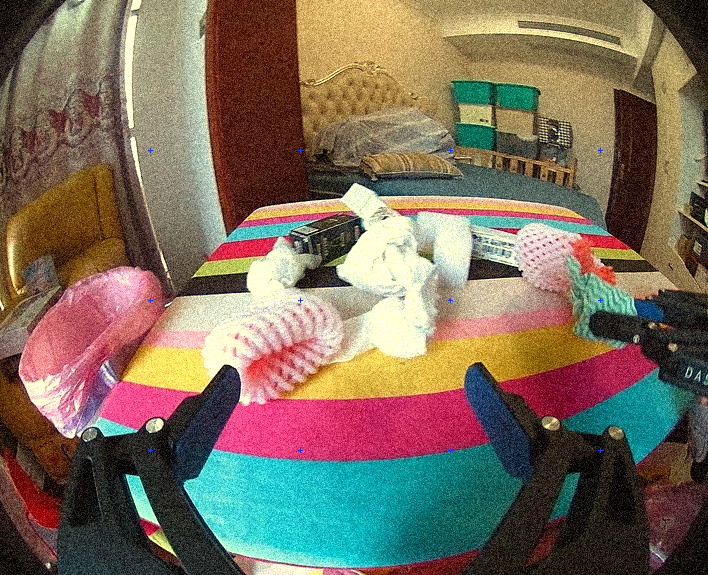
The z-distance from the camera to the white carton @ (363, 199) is thirty-two centimetres.
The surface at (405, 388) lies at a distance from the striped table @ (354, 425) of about four centimetres.
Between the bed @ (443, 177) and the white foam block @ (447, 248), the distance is one hundred forty-two centimetres.
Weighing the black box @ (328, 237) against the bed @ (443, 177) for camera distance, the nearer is the black box.
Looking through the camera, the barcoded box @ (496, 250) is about twenty-nine centimetres away.
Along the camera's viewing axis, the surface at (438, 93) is two hundred seventy centimetres out.
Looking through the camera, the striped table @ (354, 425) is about fifteen centimetres away.
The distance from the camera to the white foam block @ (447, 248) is twenty-four centimetres.
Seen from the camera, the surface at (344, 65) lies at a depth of one hundred seventy-eight centimetres.
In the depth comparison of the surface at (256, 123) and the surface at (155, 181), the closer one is the surface at (256, 123).
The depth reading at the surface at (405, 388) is seventeen centimetres.
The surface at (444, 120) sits two hundred ninety-five centimetres from the camera.
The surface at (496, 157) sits two hundred eighty-three centimetres from the camera.
